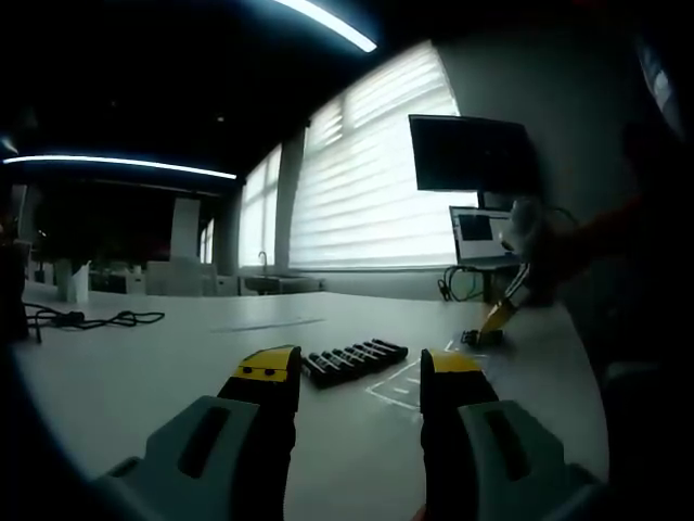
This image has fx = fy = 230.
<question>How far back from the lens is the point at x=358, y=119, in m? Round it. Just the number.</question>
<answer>1.89</answer>
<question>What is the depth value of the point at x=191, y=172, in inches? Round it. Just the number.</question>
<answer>151</answer>
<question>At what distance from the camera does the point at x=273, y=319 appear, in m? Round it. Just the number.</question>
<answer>0.65</answer>
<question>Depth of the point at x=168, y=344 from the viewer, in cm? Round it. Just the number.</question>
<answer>30</answer>
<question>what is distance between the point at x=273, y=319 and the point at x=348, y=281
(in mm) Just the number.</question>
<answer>1268</answer>
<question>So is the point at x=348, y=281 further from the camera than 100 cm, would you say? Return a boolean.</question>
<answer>True</answer>
